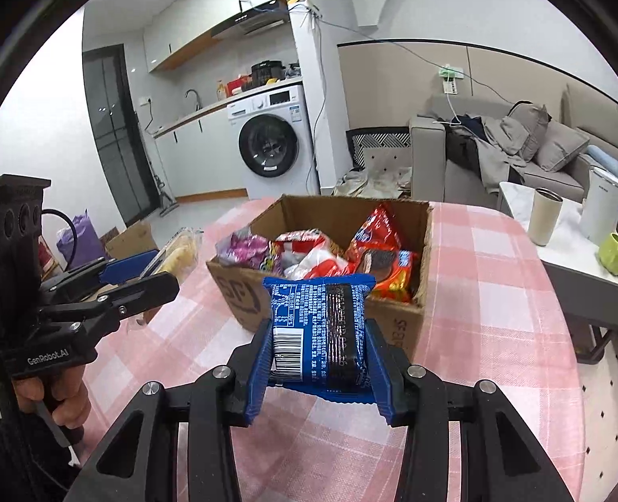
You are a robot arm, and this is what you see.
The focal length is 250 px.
Checking: how far is the blue snack packet from my camera right now? Answer in a sentence. It may not be in the frame, in which case answer N/A.
=> The blue snack packet has a depth from the camera of 114 millimetres.
